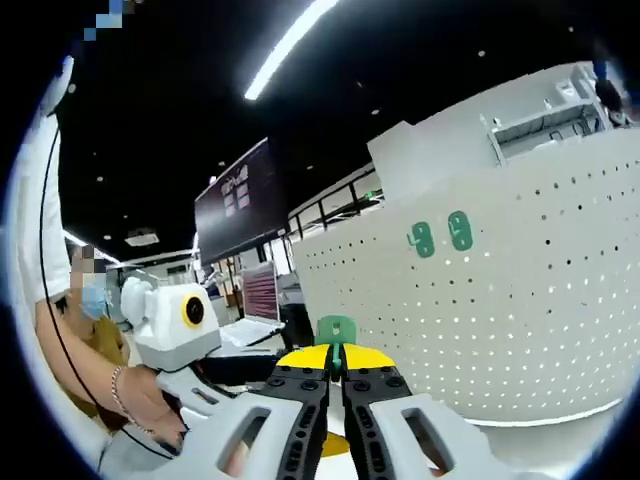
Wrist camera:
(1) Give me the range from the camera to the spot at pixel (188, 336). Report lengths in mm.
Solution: 123
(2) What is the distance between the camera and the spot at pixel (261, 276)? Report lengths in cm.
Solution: 82.7
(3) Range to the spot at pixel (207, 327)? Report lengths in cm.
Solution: 14.8
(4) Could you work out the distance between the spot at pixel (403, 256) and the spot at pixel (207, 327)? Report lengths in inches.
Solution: 9.7
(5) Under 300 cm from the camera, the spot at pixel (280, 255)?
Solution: no
